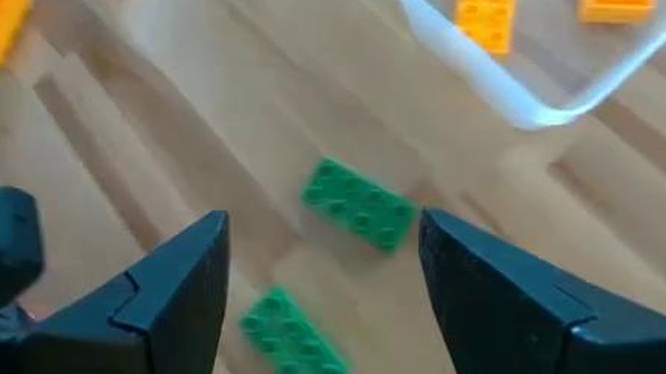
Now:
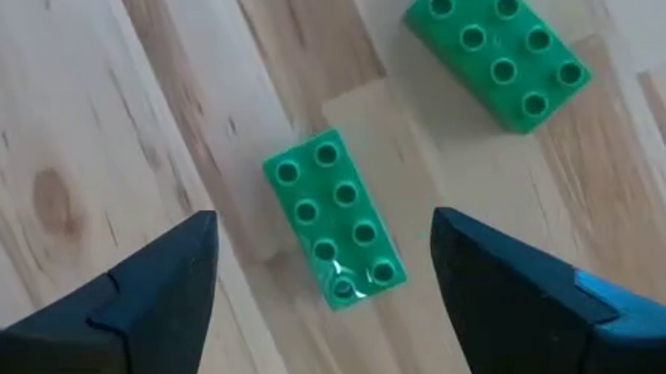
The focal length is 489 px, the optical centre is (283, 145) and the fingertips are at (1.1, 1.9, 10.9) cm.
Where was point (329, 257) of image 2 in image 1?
out of view
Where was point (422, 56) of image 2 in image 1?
[322, 220]
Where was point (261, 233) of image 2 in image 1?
[251, 370]
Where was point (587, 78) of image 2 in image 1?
[413, 211]
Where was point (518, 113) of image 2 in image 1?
[381, 244]
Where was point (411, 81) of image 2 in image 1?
[320, 238]
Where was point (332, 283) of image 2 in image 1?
out of view
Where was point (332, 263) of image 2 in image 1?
out of view
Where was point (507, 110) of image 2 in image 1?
[375, 243]
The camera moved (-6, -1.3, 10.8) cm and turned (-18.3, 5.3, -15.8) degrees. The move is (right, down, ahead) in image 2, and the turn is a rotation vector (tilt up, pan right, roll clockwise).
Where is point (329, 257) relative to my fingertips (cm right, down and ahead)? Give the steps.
Match in image 1: out of view, so can't triangulate
Depth by eye ≈ 18.2 cm
Right of the camera = (x − centre x) × depth ÷ focal length = (329 − 283) × 18.2 ÷ 489 = 1.7 cm
Down from the camera = (y − centre y) × depth ÷ focal length = (257 − 145) × 18.2 ÷ 489 = 4.2 cm
From the fingertips = (right, down, depth) − fingertips = (1.7, 4.2, 18.2) − (1.1, 1.9, 10.9) = (0.6, 2.3, 7.3) cm
Is that point where the fingertips would close? no
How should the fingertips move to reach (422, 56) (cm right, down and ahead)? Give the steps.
Match in image 1: (322, 220)
Lens distortion: small
With the camera's turn undone = (322, 220) rotated by (18.3, -5.3, 15.8) degrees = (277, 66)
Disparity in x = 277 − 422 = -145 px
Pixels from centre = 277 − 283 = -6 px
Depth = (focal length × move right − pixels from centre × move ahead) ÷ disparity = (489 × (-6) − (-6) × 10.8) ÷ (-145) = (-2934 − (-64.8)) ÷ (-145) = -2869.2 ÷ (-145) = 19.8 cm
Right of the camera = (x − centre x) × depth ÷ focal length = (422 − 283) × 19.8 ÷ 489 = 5.6 cm
Down from the camera = (y − centre y) × depth ÷ focal length = (56 − 145) × 19.8 ÷ 489 = -3.6 cm
From the fingertips = (right, down, depth) − fingertips = (5.6, -3.6, 19.8) − (1.1, 1.9, 10.9) = (4.5, -5.5, 8.9) cm
Is that point where the fingertips would close? no
